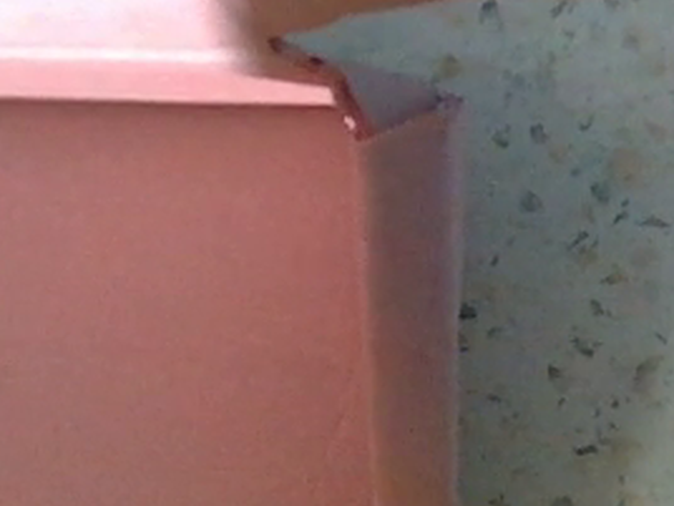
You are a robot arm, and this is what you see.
**Question:** Tell me the distance from the viewpoint to the point at (345,336). Round it. Answer in a sentence.
**Answer:** It's roughly 11 centimetres from the lens.

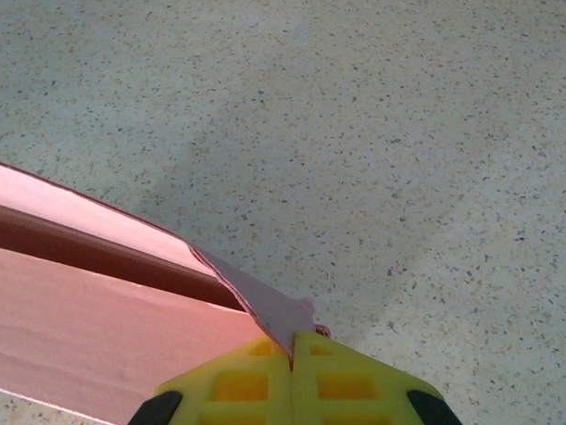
**Question:** Tell me the distance from the viewpoint to the point at (470,84). Round it. Answer in a sentence.
**Answer:** It's roughly 28 centimetres from the lens.

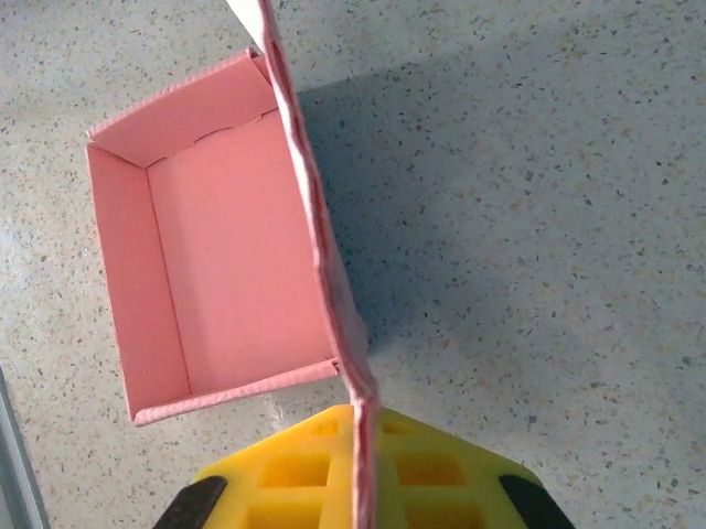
**Question:** Tell me the distance from the viewpoint to the point at (619,73). Round it. Answer in a sentence.
**Answer:** It's roughly 19 centimetres from the lens.

